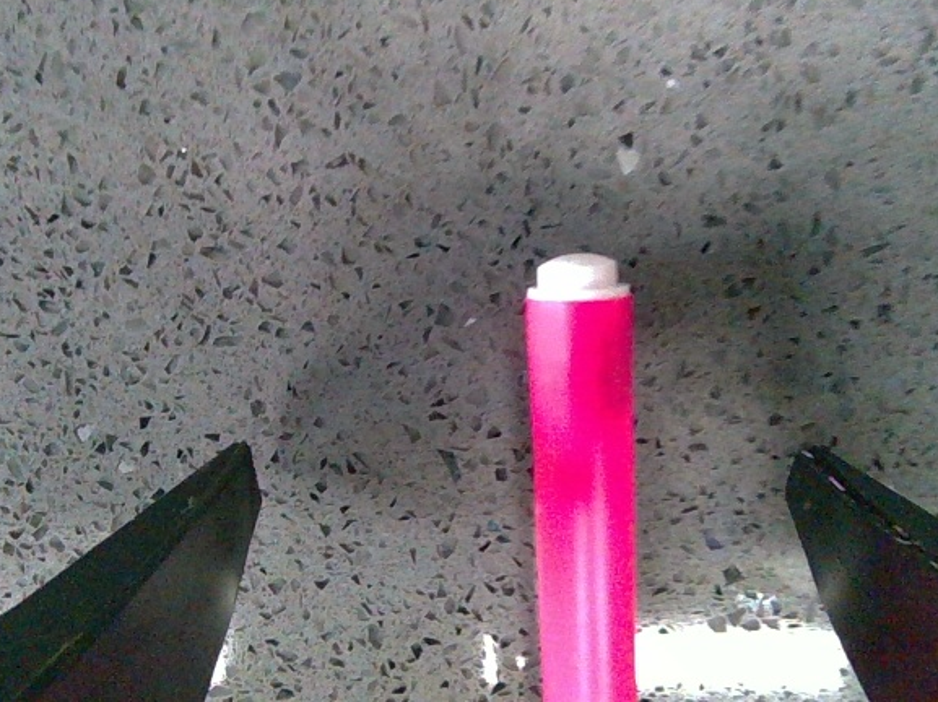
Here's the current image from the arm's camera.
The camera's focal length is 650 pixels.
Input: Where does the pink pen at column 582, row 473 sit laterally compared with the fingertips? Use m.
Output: right: 0.010
